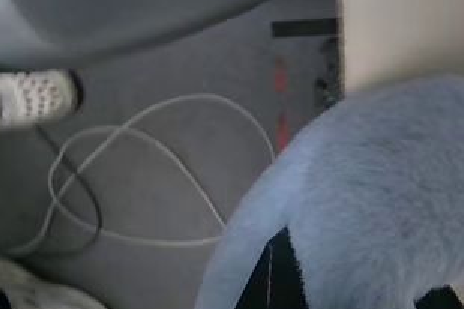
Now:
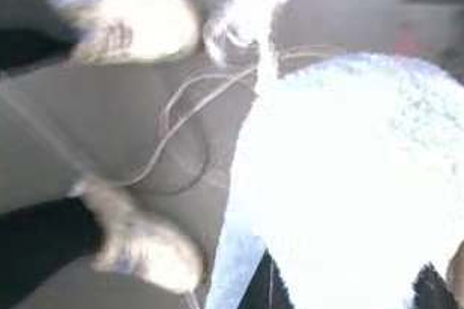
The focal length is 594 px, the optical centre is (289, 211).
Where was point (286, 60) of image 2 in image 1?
[168, 106]
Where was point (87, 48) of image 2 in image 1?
out of view
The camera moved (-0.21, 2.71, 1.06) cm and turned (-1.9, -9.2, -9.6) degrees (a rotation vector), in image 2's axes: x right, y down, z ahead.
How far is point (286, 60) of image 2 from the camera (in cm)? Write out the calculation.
Match in image 1: (168, 106)
Lens distortion: small
With the camera's turn undone = (168, 106) rotated by (1.9, 9.2, 9.6) degrees = (285, 77)
Shift in y = 77 − 60 = 17 px
Pixels from centre = 77 − 211 = -134 px
Depth = (focal length × move down − pixels from centre × move ahead) / shift = (594 × 2.71 − (-134) × 1.06) / 17 = (1609.74 − (-142.04)) / 17 = 1751.78 / 17 = 103.0 cm
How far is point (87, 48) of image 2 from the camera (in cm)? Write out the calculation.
Match in image 1: out of view, so can't triangulate
Depth ≈ 103.3 cm
